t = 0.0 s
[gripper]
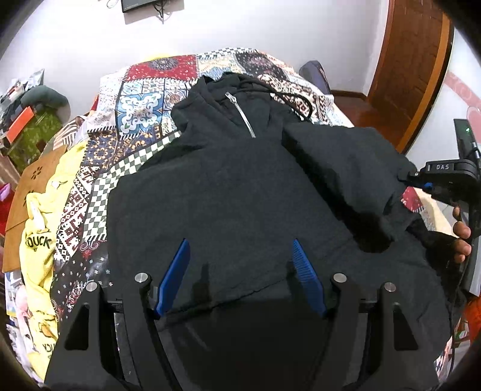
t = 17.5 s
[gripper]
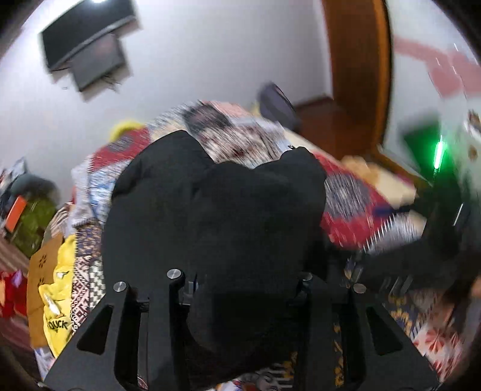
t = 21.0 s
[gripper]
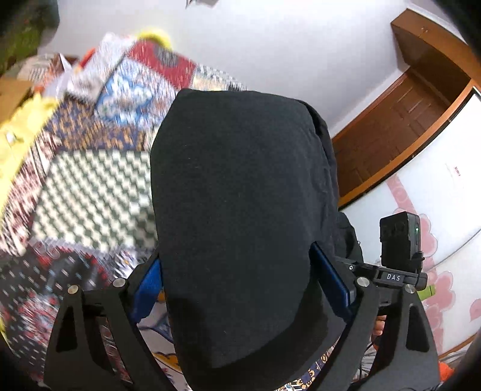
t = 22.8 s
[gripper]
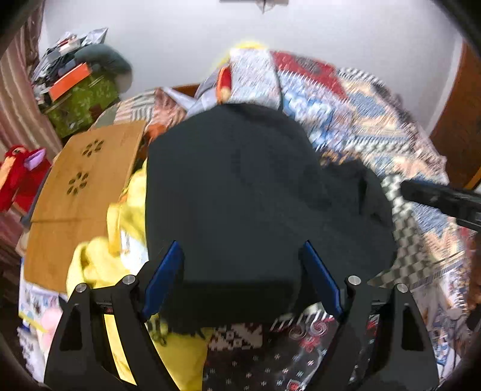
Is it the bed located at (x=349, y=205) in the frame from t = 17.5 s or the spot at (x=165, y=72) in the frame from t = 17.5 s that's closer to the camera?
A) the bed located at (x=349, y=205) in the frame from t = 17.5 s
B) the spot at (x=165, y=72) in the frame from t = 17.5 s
A) the bed located at (x=349, y=205) in the frame from t = 17.5 s
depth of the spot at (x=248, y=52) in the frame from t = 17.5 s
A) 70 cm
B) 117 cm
B) 117 cm
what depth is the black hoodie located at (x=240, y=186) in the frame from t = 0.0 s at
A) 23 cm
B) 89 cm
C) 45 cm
A) 23 cm
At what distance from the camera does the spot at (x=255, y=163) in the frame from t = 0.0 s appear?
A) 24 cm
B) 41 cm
A) 24 cm
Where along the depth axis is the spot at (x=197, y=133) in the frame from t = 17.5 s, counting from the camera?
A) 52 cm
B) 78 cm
A) 52 cm
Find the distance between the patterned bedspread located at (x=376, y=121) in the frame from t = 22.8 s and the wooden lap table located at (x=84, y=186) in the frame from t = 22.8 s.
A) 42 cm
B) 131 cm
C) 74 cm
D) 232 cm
C) 74 cm
